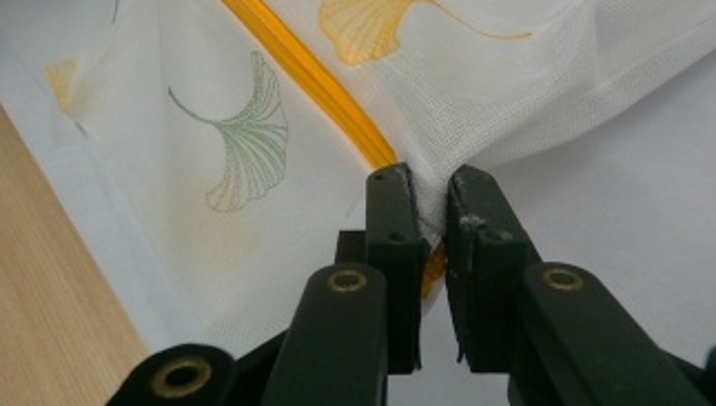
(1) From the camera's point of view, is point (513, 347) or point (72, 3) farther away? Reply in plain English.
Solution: Point (72, 3).
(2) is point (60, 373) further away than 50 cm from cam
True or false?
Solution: false
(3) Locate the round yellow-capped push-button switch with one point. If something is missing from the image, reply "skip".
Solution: skip
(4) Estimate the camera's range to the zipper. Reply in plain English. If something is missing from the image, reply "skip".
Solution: That's 15.2 cm.
